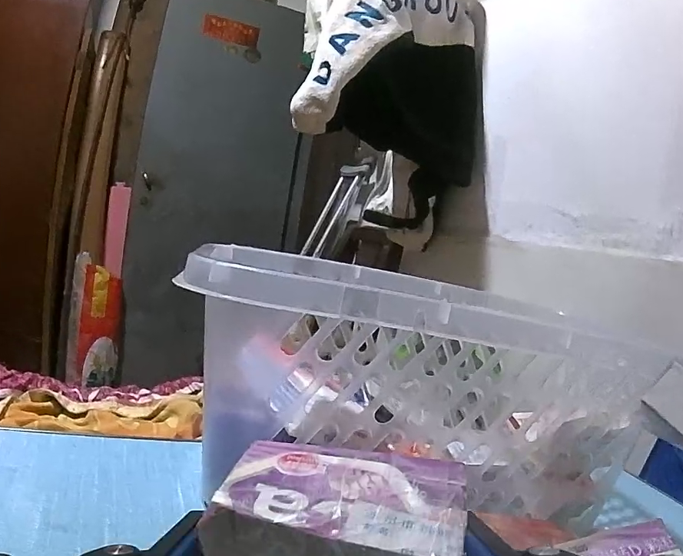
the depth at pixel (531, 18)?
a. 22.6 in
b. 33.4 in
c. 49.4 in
c
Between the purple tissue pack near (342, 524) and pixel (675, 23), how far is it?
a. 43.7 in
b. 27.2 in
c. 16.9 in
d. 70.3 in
a
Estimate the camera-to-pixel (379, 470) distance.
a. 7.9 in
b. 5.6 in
b
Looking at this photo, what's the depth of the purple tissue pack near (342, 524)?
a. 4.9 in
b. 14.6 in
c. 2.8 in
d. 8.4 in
a
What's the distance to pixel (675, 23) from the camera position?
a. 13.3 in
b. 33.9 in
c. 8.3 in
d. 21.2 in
b
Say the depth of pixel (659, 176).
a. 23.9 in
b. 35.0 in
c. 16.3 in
b
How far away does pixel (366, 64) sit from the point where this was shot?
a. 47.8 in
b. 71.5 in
a
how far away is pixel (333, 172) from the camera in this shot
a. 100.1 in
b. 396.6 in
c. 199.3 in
a
